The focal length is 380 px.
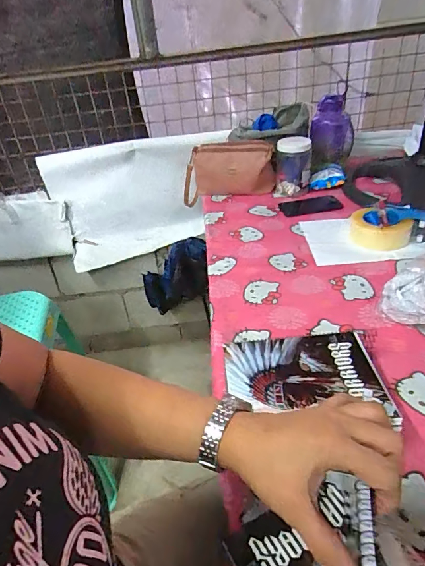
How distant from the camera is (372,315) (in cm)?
68.1

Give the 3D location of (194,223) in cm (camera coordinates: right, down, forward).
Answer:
(-6.6, -21.5, 132.0)

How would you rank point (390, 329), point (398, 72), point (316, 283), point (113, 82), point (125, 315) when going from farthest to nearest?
point (125, 315) → point (398, 72) → point (113, 82) → point (316, 283) → point (390, 329)

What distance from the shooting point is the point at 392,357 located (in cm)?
61.0

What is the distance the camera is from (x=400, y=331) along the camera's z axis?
0.66 metres

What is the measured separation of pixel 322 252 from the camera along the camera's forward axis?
33.88 inches

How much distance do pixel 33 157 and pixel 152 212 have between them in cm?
42.5

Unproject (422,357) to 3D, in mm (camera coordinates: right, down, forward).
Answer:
(325, 114, 605)

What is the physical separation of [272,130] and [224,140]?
6.07 inches

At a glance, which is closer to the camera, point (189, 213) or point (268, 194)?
point (268, 194)

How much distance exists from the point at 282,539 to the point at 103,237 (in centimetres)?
112.0

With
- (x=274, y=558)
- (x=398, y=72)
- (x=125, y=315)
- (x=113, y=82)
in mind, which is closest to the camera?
(x=274, y=558)

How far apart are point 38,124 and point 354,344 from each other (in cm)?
110.8

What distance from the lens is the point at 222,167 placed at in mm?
1116

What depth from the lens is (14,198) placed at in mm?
1221

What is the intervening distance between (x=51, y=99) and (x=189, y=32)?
0.86 m

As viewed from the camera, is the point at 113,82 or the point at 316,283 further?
the point at 113,82

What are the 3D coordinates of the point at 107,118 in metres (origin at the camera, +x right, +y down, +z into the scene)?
(-0.337, -0.532, 1.170)

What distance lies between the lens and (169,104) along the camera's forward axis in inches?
45.50

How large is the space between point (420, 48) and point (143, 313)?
52.93 inches

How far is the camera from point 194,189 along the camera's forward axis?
3.905 ft

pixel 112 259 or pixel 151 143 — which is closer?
pixel 151 143

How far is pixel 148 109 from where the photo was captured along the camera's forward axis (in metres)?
1.18
